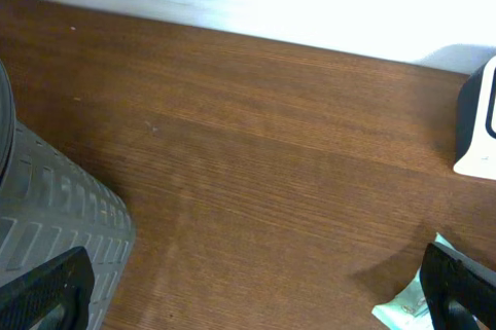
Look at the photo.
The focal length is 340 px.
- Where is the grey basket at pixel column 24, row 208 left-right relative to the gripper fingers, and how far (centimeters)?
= 13.4 left
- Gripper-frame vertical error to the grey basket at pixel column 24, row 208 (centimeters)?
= 4.3 down
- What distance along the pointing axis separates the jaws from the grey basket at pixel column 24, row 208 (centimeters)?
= 8.3
